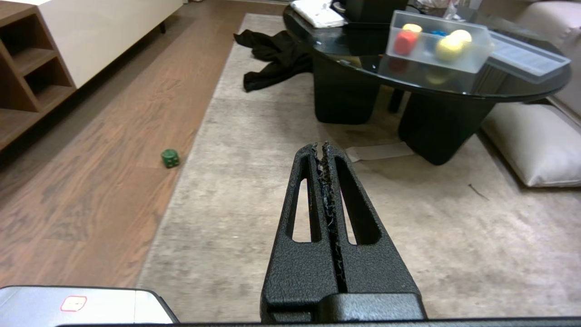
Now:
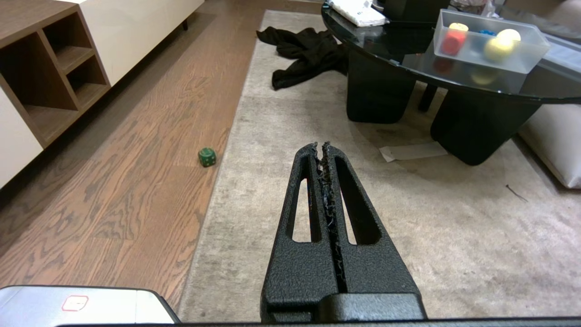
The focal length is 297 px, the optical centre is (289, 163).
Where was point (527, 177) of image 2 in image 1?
[491, 176]
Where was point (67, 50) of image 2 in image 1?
[27, 51]
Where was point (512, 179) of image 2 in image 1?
[475, 178]
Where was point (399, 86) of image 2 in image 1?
[364, 87]
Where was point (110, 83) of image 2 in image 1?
[76, 85]
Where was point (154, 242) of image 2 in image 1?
[108, 243]
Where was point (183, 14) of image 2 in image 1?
[160, 17]
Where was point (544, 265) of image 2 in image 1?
[498, 262]
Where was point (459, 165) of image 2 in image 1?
[424, 165]
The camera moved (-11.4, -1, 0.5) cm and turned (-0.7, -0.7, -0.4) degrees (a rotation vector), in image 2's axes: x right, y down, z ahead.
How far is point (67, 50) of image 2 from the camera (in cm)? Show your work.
Same point in image 1: (27, 51)
Lens distortion: small
With the camera's turn undone = (27, 51) rotated by (0.7, 0.7, 0.4) degrees = (33, 46)
Disparity in x = 33 - 67 = -34 px
Pixels from centre = 33 - 289 = -256 px
Depth = (focal length * move right - pixels from centre * move ahead) / disparity = (297 * (-11.4) - (-256) * 0.5) / (-34) = (-3385.8 - (-128)) / (-34) = -3257.8 / (-34) = 95.8 cm
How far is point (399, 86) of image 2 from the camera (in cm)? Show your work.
Same point in image 1: (364, 87)
Lens distortion: small
With the camera's turn undone = (364, 87) rotated by (0.7, 0.7, 0.4) degrees = (369, 83)
Disparity in x = 369 - 399 = -30 px
Pixels from centre = 369 - 289 = 80 px
Depth = (focal length * move right - pixels from centre * move ahead) / disparity = (297 * (-11.4) - 80 * 0.5) / (-30) = (-3385.8 - 40) / (-30) = -3425.8 / (-30) = 114.2 cm
